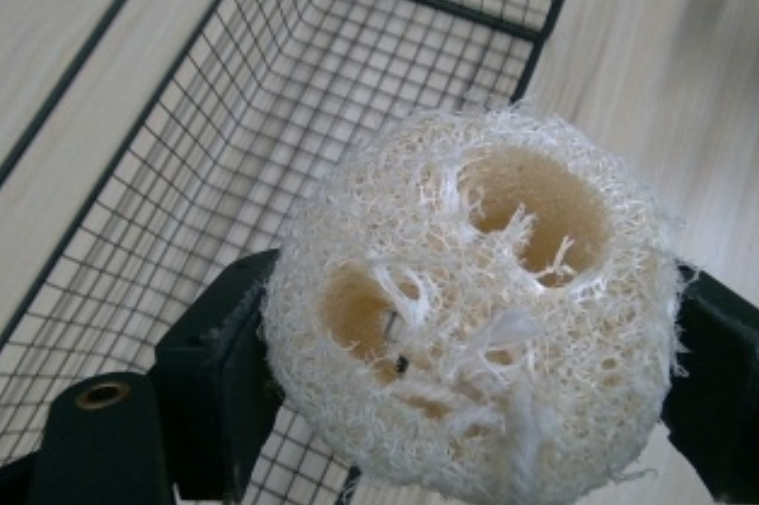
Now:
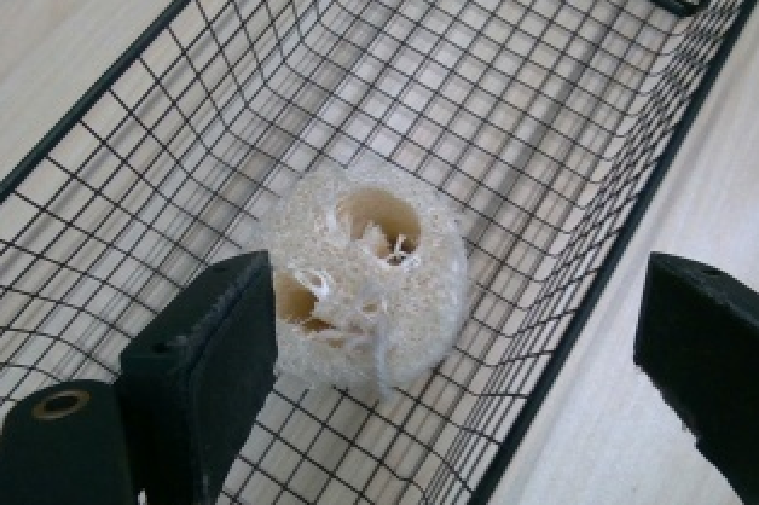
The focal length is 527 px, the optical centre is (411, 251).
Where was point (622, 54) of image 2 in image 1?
[492, 84]
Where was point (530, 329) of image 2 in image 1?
hidden
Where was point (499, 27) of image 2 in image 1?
[390, 81]
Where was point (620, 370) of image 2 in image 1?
hidden
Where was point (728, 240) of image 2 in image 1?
hidden
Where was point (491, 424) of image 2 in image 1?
hidden
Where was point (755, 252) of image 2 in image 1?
hidden
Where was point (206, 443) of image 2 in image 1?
on the gripper
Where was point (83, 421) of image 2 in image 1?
on the gripper
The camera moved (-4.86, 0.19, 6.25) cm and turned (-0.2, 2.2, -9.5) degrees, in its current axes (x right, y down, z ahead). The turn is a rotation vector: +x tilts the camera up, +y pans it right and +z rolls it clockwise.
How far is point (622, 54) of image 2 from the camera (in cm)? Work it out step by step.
Match in image 1: (492, 84)
Lens distortion: small
With the camera's turn undone = (492, 84) rotated by (0.2, -2.2, 9.5) degrees = (498, 97)
Shift in x = 498 − 622 = -124 px
Pixels from centre = 498 − 411 = 87 px
Depth = (focal length × move right − pixels from centre × move ahead) / shift = (527 × (-4.86) − 87 × 6.25) / (-124) = (-2561.22 − 543.75) / (-124) = -3104.97 / (-124) = 25.0 cm
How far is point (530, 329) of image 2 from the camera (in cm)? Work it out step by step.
Match in image 1: hidden, so can't triangulate
Estimated depth ≈ 21.2 cm
